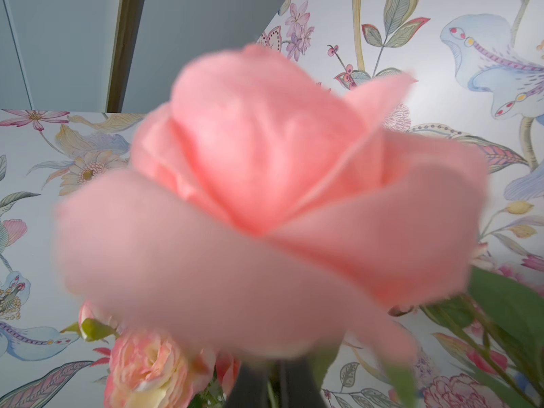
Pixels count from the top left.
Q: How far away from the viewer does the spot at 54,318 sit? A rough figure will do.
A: 44 centimetres.
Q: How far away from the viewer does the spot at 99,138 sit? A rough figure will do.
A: 55 centimetres.
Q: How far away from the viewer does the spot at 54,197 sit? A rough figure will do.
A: 47 centimetres.
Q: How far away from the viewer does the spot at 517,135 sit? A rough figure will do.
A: 28 centimetres.
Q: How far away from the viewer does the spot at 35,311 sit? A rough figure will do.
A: 42 centimetres.
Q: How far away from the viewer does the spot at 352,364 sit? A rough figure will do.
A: 52 centimetres.
